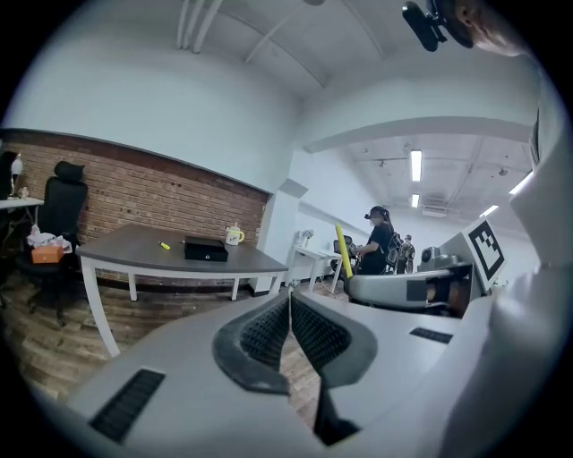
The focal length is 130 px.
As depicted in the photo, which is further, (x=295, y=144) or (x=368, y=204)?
(x=368, y=204)

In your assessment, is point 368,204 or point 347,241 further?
point 368,204

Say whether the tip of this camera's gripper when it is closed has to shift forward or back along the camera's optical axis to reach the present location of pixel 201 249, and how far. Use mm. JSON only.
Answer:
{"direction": "forward", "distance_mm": 619}

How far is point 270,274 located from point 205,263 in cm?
39.7

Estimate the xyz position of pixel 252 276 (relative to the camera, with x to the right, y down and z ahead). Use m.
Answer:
(-0.198, 0.292, 0.758)

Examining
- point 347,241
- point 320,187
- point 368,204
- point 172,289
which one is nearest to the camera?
point 172,289

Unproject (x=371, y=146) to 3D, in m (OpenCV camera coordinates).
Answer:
(1.780, -1.717, 2.327)

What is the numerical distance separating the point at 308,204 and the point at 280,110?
1.467 meters

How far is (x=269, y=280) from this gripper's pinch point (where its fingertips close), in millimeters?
1809

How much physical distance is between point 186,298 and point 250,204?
1.313 meters

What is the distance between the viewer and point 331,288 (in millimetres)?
2430

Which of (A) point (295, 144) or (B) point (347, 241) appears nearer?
(A) point (295, 144)

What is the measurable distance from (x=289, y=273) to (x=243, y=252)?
52.94 inches

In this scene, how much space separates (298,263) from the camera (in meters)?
2.299

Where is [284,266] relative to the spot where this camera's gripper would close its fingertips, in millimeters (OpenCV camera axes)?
(-25, 221, 822)

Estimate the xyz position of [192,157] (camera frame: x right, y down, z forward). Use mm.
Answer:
(-873, -651, 1031)

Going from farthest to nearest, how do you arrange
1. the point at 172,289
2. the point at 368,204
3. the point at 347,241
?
the point at 368,204 > the point at 347,241 > the point at 172,289

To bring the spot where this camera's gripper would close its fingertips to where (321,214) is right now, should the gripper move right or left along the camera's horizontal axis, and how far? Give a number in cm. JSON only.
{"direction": "right", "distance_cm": 67.0}

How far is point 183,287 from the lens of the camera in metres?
1.216

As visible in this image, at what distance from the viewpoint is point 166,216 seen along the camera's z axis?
3.469 feet

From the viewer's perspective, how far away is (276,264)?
945mm

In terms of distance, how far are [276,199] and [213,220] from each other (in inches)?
30.30

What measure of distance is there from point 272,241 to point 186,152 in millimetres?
1353

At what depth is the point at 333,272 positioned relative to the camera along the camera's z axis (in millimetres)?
3131

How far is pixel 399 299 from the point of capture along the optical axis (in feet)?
0.301

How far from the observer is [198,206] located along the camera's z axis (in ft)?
4.087

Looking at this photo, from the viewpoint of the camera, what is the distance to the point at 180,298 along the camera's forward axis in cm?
112.1
